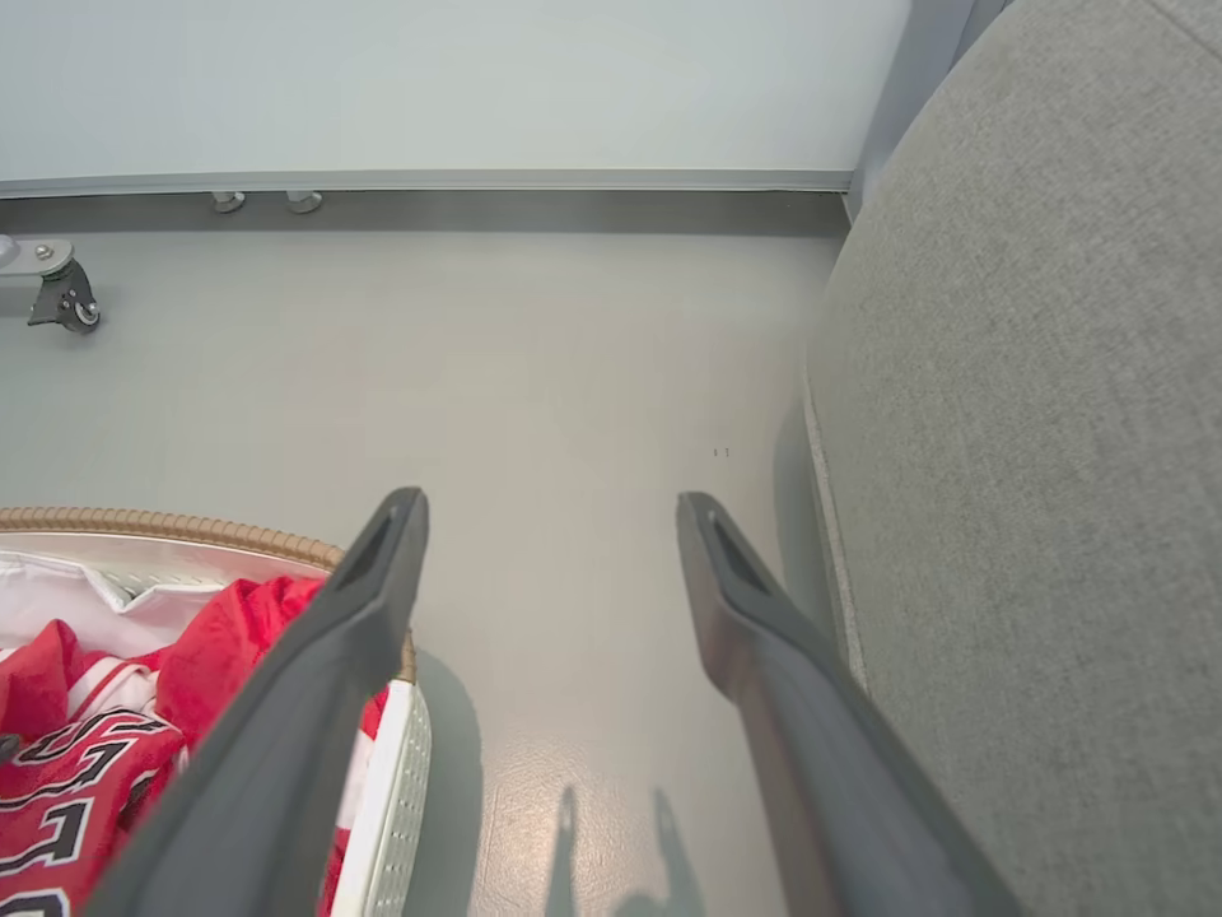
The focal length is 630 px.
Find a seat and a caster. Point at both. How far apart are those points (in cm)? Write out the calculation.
Seat: pixel (1090, 381), depth: about 15.4 cm
Caster: pixel (52, 287), depth: about 56.4 cm
Difference in the image plane: about 59.5 cm
Depth difference = 56.4 - 15.4 = 41.0 cm
Distance = sqrt(difference in the image plane^2 + depth difference^2) = sqrt(59.5^2 + 41.0^2) = 72.3 cm
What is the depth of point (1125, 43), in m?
0.172
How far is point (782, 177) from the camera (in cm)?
54.1
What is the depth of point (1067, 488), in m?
0.156
